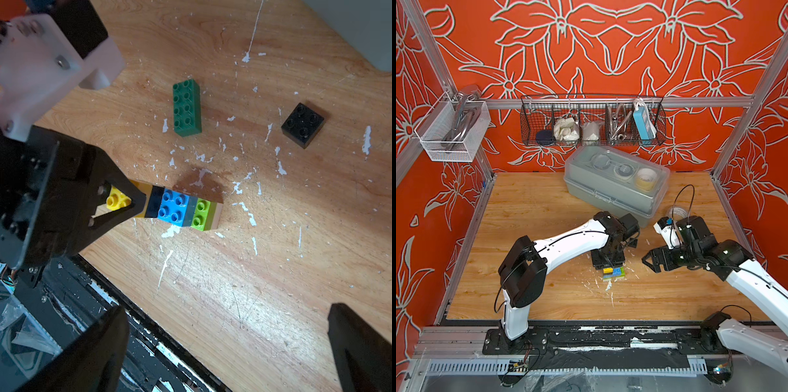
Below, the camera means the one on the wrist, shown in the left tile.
(1) How far from the camera would you say the square black brick at pixel (301,125) is? Roughly is fine.
Solution: Maybe 9 inches.
(2) Could you tell me whether the square black brick at pixel (301,125) would fit into a gap 1.9 inches wide?
Solution: Yes.
(3) Please check if the long dark green brick at pixel (187,107)'s width goes beyond 0.8 inches.
Solution: Yes.
